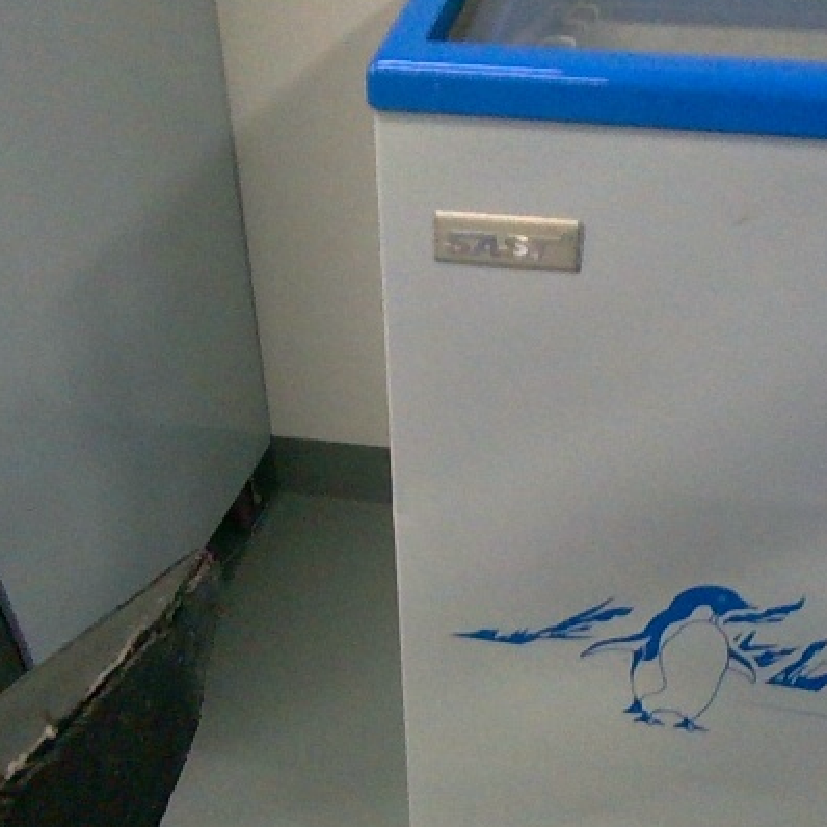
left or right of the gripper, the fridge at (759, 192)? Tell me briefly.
right
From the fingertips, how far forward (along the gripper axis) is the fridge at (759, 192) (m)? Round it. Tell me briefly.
Still 0.28 m.
